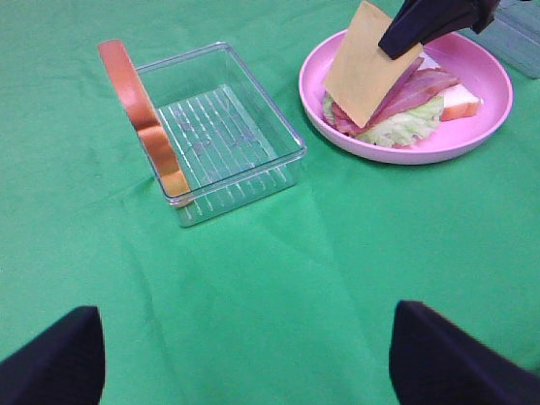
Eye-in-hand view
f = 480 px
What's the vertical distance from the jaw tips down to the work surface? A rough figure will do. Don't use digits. twenty-four centimetres
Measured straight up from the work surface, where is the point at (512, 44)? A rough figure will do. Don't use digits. two centimetres
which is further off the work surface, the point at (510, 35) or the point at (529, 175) the point at (510, 35)
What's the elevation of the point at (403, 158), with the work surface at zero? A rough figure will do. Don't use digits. two centimetres
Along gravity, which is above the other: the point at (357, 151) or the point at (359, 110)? the point at (359, 110)
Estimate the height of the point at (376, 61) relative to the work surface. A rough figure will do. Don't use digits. eight centimetres
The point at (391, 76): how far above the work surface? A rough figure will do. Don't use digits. eight centimetres
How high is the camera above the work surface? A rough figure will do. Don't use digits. thirty-five centimetres
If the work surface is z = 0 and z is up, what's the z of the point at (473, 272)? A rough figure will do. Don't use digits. zero centimetres
